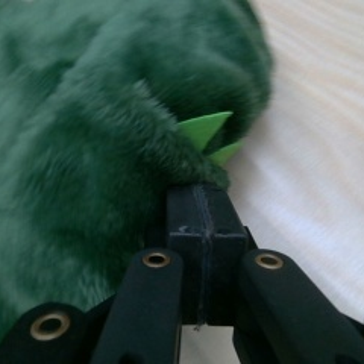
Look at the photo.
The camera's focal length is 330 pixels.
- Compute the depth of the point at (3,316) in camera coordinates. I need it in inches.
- 3.1 inches.
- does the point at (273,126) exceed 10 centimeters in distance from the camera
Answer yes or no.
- Yes.
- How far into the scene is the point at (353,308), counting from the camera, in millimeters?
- 116 millimeters.
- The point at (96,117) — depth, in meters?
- 0.082 meters.
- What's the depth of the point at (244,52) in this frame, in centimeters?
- 10.6 centimeters.
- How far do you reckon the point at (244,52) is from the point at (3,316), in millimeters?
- 102 millimeters.
